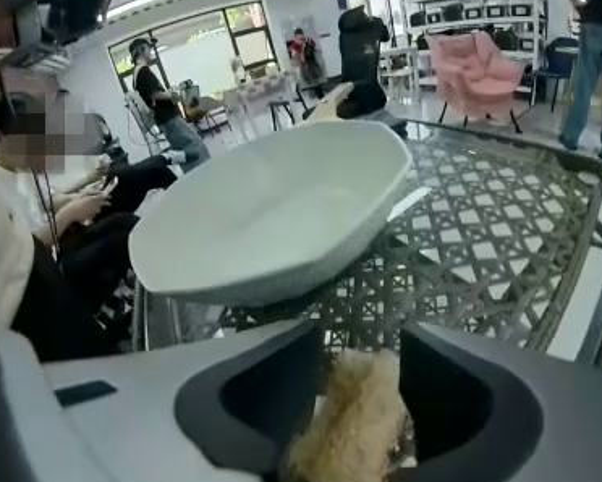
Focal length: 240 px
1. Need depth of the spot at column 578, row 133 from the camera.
Roughly 0.9 meters.
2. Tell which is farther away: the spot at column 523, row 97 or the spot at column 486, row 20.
The spot at column 523, row 97.
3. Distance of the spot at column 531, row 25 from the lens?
Roughly 1.3 meters.
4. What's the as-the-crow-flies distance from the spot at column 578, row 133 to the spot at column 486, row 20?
Roughly 2.0 meters.
